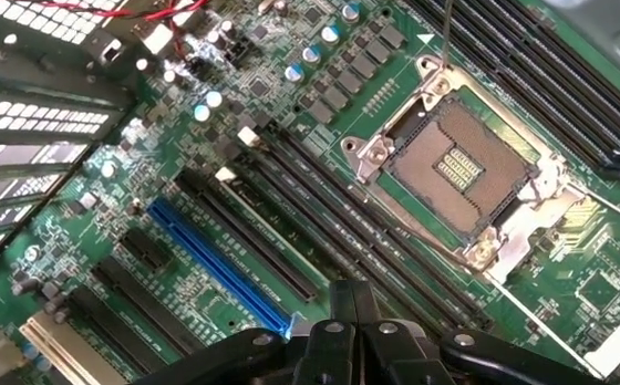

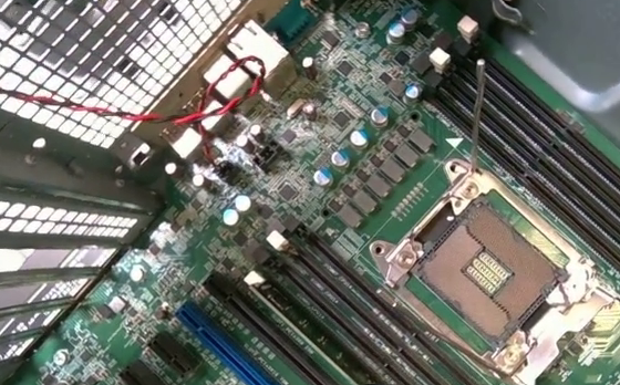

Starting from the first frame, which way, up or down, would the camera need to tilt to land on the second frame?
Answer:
Up.
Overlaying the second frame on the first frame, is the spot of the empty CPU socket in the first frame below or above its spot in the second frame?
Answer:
Above.
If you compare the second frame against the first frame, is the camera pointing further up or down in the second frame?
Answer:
Up.
